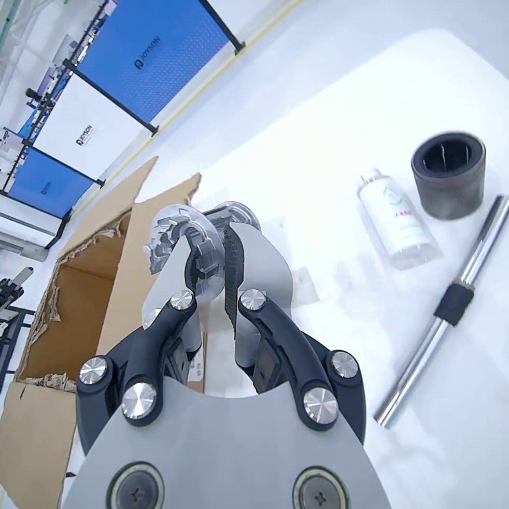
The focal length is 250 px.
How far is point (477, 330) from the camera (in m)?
0.19
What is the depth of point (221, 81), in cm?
255.9
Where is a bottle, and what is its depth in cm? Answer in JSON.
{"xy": [397, 221], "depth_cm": 23.0}
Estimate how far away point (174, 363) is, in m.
0.08
